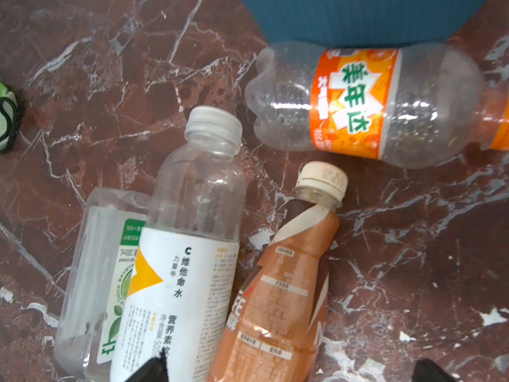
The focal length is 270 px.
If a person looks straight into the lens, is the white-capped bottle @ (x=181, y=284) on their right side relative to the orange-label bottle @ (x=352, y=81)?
yes

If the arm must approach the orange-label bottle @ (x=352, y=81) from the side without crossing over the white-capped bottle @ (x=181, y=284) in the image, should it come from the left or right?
right

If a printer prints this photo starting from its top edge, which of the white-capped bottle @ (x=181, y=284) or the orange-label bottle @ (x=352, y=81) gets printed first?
the orange-label bottle

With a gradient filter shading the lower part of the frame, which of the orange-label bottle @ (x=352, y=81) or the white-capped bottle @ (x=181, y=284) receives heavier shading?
the white-capped bottle

